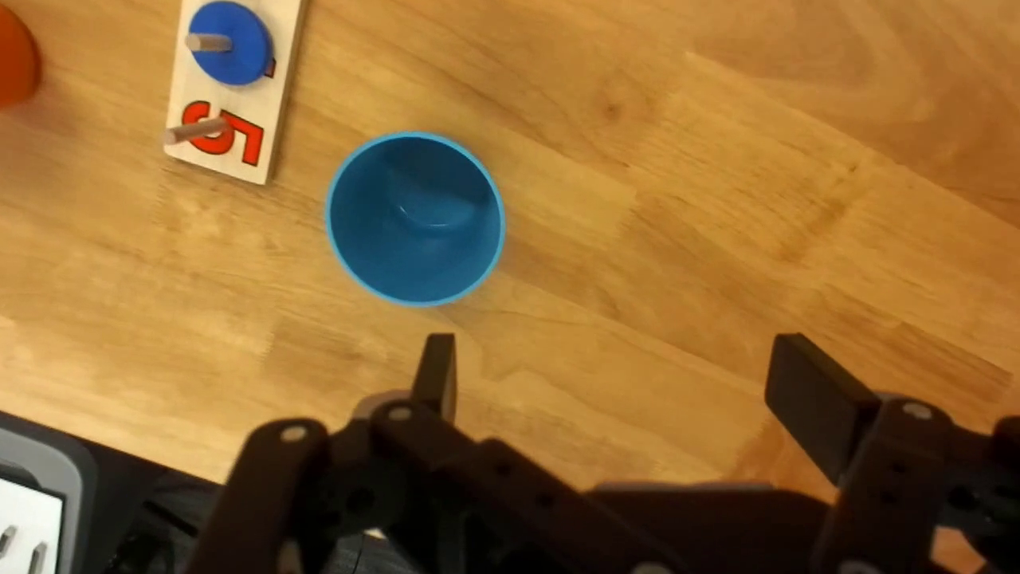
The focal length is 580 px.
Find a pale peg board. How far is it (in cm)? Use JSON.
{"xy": [231, 93], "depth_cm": 30.3}
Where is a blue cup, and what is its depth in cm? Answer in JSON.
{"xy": [414, 224], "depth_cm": 33.9}
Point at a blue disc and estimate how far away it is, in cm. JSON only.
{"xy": [243, 55], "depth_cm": 28.9}
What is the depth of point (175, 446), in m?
0.397
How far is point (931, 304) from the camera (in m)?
0.361
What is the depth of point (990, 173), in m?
0.330
